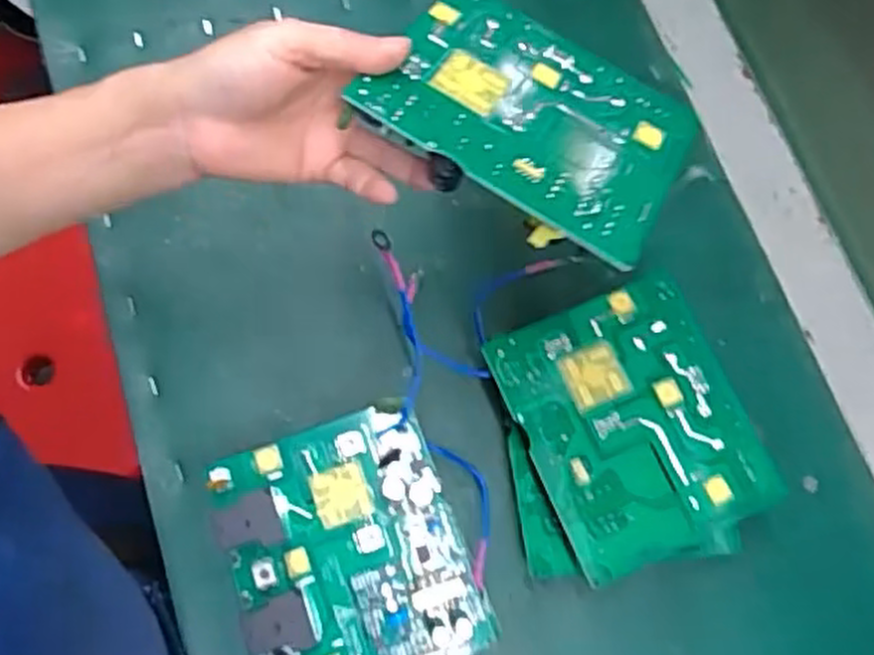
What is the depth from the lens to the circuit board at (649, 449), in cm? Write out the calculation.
Opposite edges: (589, 300), (705, 554)
Real size parallel to the image plane ≈ 14.7 cm
Apparent size = sqrt((705 - 589)^2 + (554 - 300)^2) = 279 px
Focal length ≈ 790 px
Depth = focal length * real size / apparent size = 790 * 14.7 / 279 = 41.6 cm
